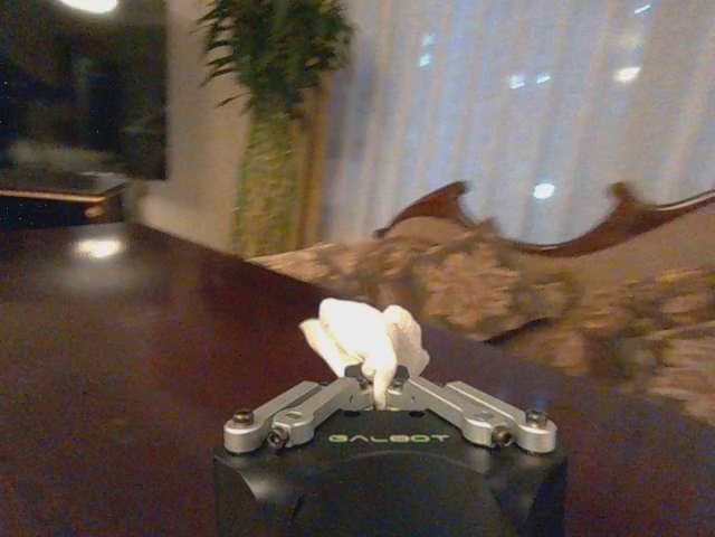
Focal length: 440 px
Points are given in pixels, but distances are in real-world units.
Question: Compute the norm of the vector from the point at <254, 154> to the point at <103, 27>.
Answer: 92.8 centimeters

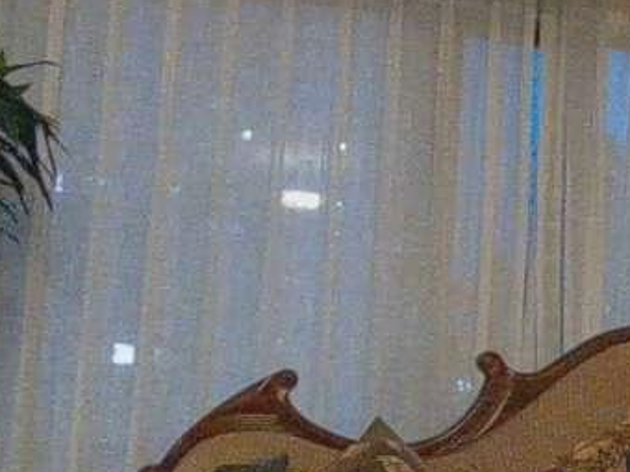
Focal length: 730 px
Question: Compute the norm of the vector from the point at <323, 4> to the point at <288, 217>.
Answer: 78.2 centimeters

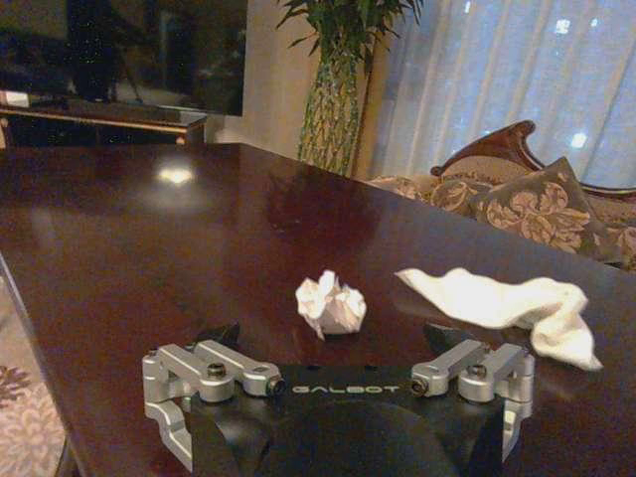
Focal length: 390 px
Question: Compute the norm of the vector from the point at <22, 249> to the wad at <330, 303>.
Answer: 23.7 centimeters

